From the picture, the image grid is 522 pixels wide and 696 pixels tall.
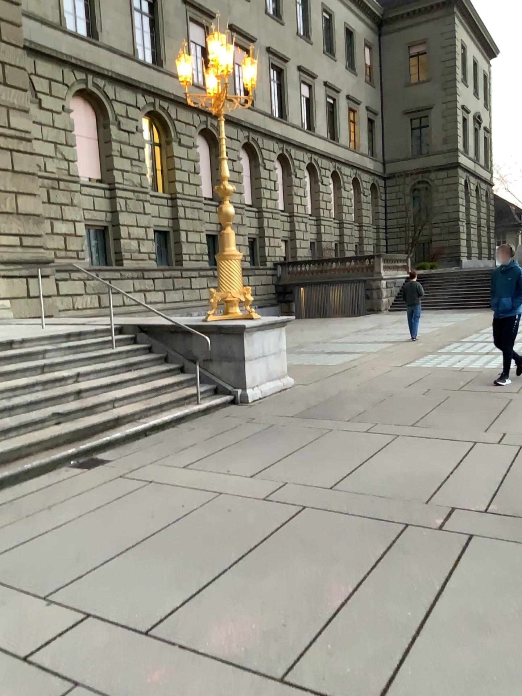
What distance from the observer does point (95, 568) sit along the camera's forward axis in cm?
338

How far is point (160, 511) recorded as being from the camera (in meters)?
4.21

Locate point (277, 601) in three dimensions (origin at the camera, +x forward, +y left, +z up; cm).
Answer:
(292, -9, -132)

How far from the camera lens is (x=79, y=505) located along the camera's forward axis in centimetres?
440

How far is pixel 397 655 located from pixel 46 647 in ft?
5.19

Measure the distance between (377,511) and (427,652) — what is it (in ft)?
5.05

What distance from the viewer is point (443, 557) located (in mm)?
3262

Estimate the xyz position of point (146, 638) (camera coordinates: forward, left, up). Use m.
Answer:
(2.66, 0.52, -1.38)

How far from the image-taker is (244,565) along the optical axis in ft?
10.9

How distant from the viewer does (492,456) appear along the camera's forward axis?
16.1 ft

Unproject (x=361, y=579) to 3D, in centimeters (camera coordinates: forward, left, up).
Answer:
(308, -54, -127)

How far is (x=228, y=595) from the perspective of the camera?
300 centimetres

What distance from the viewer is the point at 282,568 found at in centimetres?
326

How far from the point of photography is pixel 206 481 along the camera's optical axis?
480cm
